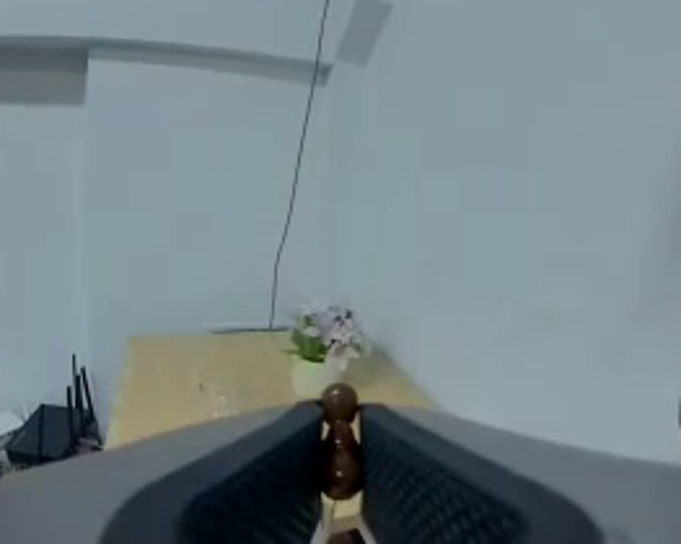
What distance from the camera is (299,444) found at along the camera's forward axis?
9.9cm

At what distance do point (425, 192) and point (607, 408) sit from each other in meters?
0.527

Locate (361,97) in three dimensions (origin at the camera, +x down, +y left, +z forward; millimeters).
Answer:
(-482, -59, 1008)

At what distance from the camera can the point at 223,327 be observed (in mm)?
1130

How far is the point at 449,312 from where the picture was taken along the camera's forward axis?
779 millimetres

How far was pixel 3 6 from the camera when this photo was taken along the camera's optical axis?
2.030 feet

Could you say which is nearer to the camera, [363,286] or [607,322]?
[607,322]

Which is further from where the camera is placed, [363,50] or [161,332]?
[161,332]

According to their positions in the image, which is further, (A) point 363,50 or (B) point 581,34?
(A) point 363,50

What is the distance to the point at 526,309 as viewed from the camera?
1.967ft

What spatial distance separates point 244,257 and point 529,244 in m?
0.760

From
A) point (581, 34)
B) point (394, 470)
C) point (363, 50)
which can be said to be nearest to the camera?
point (394, 470)

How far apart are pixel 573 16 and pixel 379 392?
0.774m

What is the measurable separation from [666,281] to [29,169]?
1.350m

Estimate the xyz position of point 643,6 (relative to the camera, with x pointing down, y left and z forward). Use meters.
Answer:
(-0.322, -0.391, 0.352)

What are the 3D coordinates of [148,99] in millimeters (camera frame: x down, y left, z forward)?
(-426, 490, 866)

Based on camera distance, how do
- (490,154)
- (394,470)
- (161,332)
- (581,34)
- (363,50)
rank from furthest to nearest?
1. (161,332)
2. (363,50)
3. (490,154)
4. (581,34)
5. (394,470)

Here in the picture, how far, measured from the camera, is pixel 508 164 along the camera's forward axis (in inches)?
23.86

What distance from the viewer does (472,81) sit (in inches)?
25.65

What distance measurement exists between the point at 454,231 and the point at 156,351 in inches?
27.79

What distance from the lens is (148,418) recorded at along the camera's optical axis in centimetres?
65.1

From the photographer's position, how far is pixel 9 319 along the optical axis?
3.162 feet

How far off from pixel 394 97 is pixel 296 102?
0.941 ft
